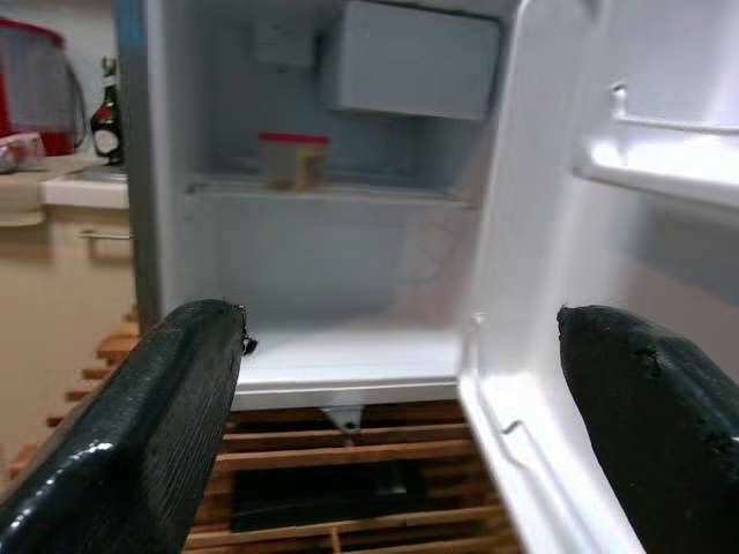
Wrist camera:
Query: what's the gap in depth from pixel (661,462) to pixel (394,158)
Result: roughly 75.2 cm
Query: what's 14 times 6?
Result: 14 times 6 is 84.
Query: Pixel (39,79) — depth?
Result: roughly 89.3 cm
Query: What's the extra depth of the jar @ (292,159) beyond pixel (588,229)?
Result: roughly 16.0 cm
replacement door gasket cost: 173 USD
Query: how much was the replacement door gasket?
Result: The replacement door gasket cost 173 USD.
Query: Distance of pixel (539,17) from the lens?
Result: roughly 37.0 cm
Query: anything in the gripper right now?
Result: No, nothing between the fingers
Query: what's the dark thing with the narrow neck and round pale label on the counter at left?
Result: A bottle
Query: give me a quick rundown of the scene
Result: Two black gripper fingers point toward an open, mostly empty white fridge with a red-lidded container on its shelf. The fridge sits above wooden slats with a black object among them. On the left there's a counter with a dark bottle and a drawer with a metal handle.
